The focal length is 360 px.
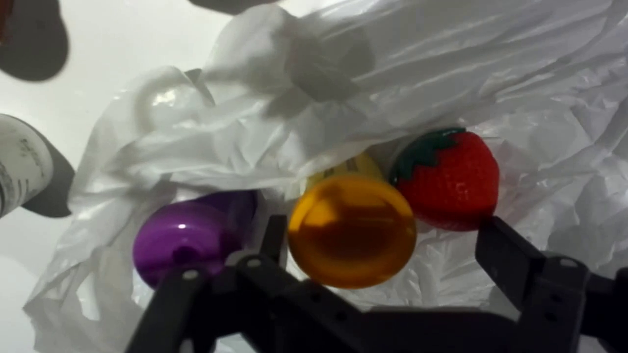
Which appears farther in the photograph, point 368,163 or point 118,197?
point 368,163

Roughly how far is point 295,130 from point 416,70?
0.197 ft

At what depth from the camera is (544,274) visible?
0.109 m

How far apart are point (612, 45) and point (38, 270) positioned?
325 mm

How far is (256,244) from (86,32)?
0.128 meters

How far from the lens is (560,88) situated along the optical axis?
16.1 centimetres

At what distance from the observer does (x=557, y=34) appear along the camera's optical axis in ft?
0.455

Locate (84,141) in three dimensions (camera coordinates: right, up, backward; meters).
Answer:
(-0.120, 0.019, -0.187)

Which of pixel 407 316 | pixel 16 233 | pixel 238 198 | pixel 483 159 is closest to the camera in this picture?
pixel 407 316

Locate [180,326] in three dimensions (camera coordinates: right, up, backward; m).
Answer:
(-0.033, -0.036, -0.087)

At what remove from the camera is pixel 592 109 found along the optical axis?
16.4cm

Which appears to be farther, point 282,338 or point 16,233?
point 16,233

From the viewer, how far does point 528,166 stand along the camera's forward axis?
179 millimetres

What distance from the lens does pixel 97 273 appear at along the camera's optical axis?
18.8 cm

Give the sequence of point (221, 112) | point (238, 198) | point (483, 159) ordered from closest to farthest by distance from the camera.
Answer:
1. point (221, 112)
2. point (483, 159)
3. point (238, 198)

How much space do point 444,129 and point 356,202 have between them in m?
0.061

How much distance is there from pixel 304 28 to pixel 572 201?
15.8 centimetres

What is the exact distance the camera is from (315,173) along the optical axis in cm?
15.4

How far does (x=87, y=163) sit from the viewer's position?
0.134 m

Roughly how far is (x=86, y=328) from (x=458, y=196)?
180 millimetres

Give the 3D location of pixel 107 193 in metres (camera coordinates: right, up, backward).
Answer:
(-0.077, -0.006, -0.133)

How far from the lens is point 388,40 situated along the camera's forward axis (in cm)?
14.8

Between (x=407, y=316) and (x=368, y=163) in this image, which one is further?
(x=368, y=163)
